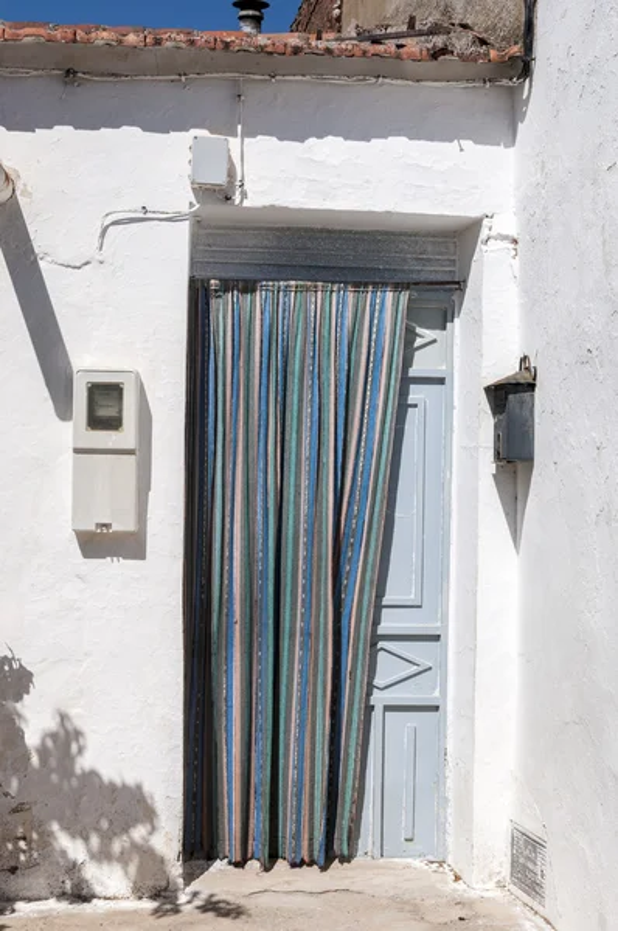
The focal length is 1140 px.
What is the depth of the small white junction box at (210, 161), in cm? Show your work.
Edge pixels: (210, 135), (210, 188)
Real span ≈ 23.7 cm
Apparent span = 188 - 135 = 53 px
Distance = focal length × real span / apparent span = 1140 × 23.7 / 53 = 509.8 cm
